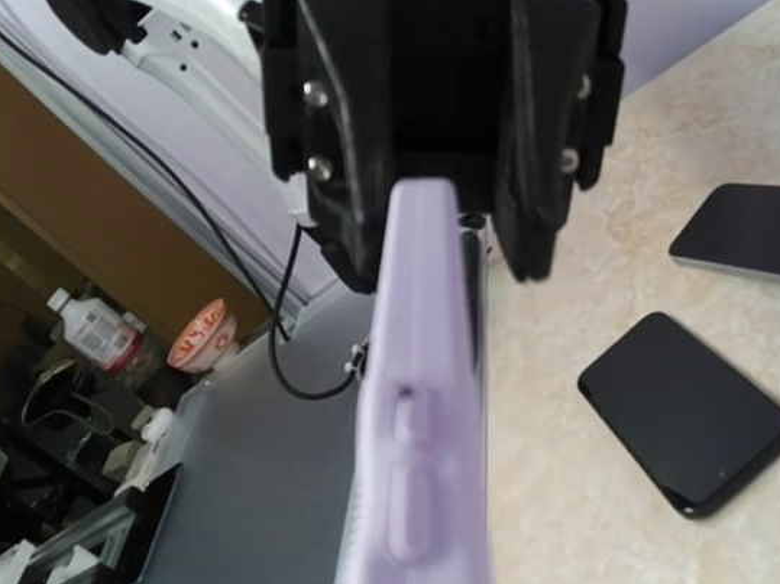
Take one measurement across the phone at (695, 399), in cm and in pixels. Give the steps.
Actual size ≈ 7.1 cm
Endpoints: (632, 456), (733, 367)
Size in pixels = √((733 - 632)² + (456 - 367)²) = 135 px
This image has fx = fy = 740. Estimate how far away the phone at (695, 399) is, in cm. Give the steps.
Distance from the camera = focal length · actual size / size in pixels = 740 · 7.1 / 135 = 38.9 cm
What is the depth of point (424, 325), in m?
0.09
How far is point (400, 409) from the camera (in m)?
0.07
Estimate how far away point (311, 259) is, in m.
0.89
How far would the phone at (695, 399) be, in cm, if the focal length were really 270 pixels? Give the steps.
Distance from the camera = focal length · actual size / size in pixels = 270 · 7.1 / 135 = 14.2 cm
